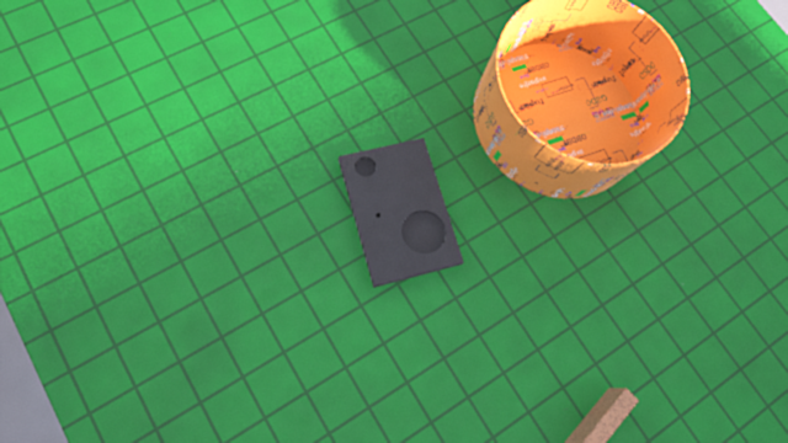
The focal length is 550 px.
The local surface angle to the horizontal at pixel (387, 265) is 0 degrees.
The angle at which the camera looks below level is 72 degrees.
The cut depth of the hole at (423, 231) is 5 millimetres.
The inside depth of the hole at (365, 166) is 7 millimetres.
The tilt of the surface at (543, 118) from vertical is 90 degrees.
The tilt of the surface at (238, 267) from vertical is 90 degrees.
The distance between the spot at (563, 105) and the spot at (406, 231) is 200 millimetres.
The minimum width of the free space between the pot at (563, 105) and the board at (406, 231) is 53 millimetres.
